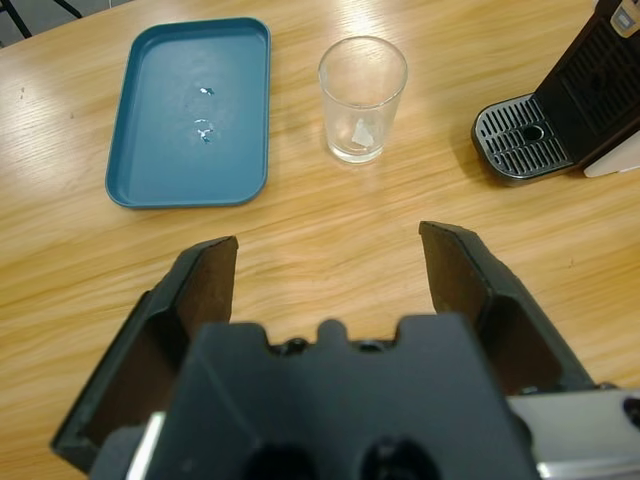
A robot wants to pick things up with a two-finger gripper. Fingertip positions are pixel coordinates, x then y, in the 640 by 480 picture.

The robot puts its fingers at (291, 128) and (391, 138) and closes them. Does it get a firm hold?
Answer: No

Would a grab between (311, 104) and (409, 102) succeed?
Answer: Yes

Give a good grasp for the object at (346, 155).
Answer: [[311, 86], [411, 91]]

